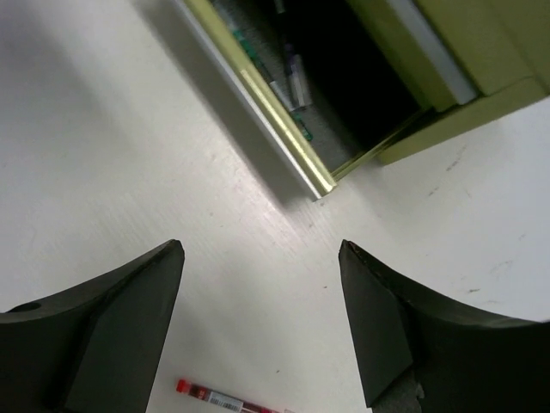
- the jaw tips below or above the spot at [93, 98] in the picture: below
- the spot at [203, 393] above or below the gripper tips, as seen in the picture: below
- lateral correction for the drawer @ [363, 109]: right
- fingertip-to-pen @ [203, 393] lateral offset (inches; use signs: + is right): -2
